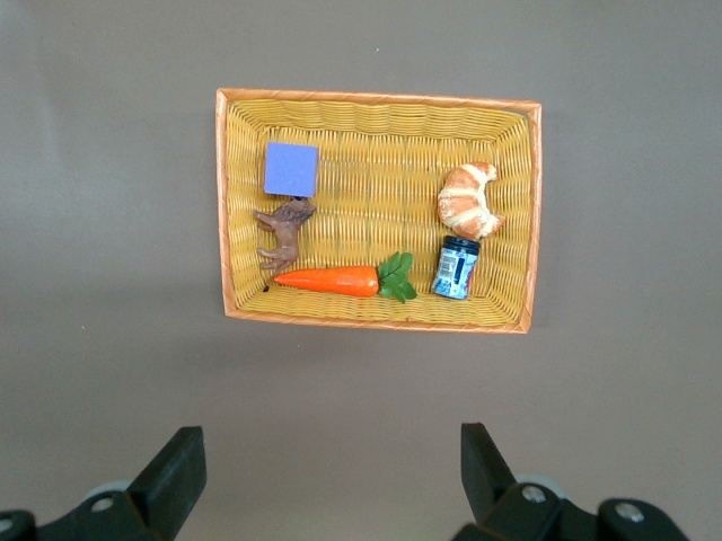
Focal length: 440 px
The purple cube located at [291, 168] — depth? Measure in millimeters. ~533 mm
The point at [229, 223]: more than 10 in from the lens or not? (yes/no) yes
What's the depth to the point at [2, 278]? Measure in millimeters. ~618 mm
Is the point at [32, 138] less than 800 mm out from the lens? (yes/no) yes
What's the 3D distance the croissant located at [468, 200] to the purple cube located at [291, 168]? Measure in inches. ~8.8 in
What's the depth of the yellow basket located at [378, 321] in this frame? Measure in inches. ~22.1 in
